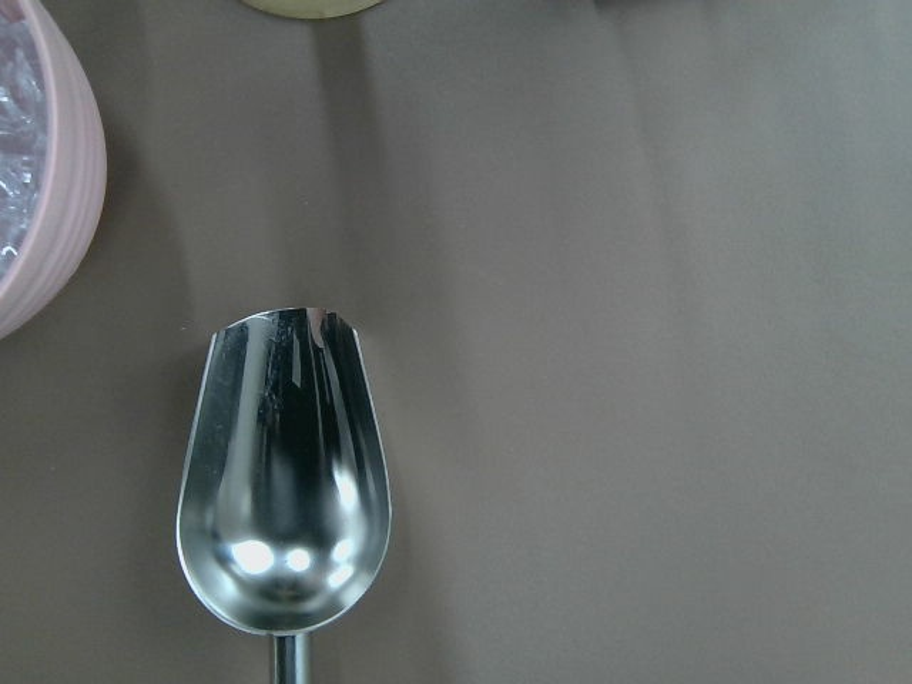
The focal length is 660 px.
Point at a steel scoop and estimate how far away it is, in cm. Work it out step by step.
Position in the image: (285, 470)
Opposite edges: (180, 495), (389, 495)
Apparent span = 389 − 180 = 209 px
Physical span ≈ 9.6 cm
Depth = focal length × physical span / apparent span = 660 × 9.6 / 209 = 30.3 cm
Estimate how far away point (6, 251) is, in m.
0.277
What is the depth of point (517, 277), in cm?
33.2
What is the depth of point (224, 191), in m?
0.335
